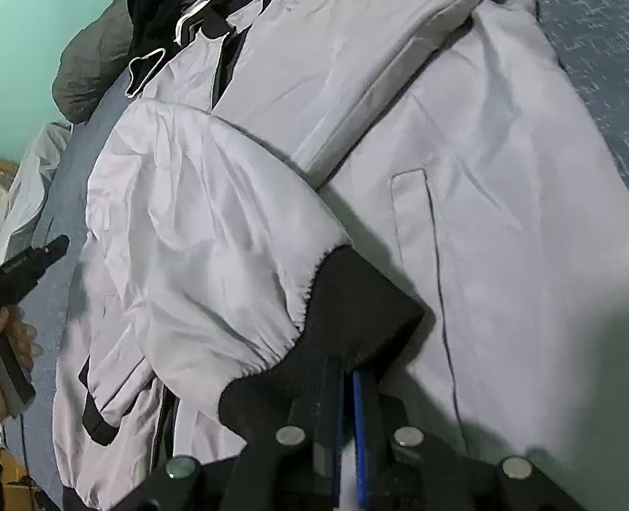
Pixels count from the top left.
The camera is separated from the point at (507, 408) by 8.6 cm.
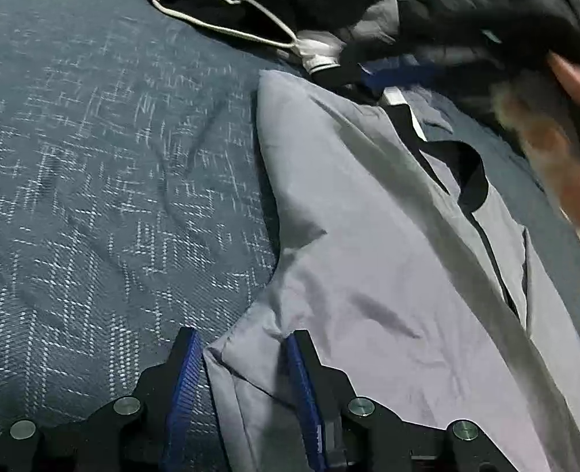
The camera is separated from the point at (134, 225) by 14.1 cm.
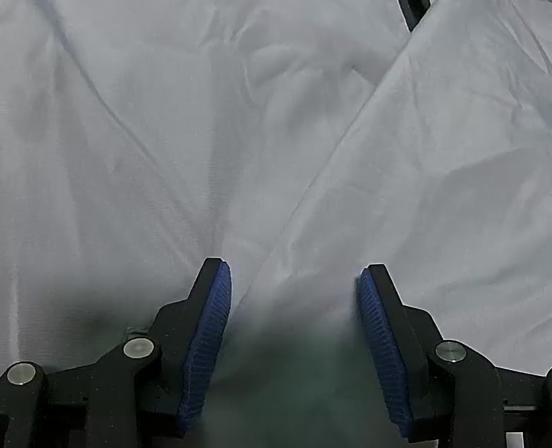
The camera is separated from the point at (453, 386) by 6.9 cm.
